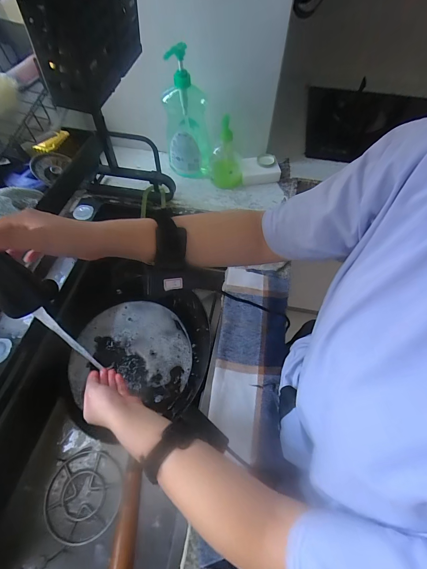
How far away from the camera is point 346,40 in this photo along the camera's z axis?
3.685 feet

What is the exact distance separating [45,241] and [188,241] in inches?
6.02

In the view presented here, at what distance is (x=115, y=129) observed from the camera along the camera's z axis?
788mm

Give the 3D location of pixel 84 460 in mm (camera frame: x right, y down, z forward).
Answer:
(-272, 372, 596)

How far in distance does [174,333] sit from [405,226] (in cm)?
55.8

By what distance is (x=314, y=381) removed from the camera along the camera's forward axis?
0.959ft

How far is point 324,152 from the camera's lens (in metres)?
0.847

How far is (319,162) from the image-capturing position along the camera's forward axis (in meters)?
0.820

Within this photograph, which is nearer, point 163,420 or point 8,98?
point 163,420

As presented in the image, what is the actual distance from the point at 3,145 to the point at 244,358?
1.640 ft

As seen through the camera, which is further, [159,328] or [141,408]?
[159,328]

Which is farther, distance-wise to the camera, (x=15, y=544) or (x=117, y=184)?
(x=117, y=184)

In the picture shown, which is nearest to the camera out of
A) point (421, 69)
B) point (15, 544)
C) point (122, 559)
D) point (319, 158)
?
point (122, 559)

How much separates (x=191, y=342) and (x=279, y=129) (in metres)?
1.100

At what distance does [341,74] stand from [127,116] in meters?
1.072

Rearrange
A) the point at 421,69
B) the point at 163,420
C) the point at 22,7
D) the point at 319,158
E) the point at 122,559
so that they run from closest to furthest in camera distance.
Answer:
the point at 22,7 < the point at 163,420 < the point at 122,559 < the point at 319,158 < the point at 421,69

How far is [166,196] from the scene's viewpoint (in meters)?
0.712

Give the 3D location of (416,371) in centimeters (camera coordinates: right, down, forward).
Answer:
(13.0, 5.6, 18.1)

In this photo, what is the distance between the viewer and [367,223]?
0.265 meters

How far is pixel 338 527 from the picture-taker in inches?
7.73

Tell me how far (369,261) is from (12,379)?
0.605m

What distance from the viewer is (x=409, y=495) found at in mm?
159

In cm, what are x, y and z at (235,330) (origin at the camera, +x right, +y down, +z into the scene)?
(4.2, 8.7, 53.5)
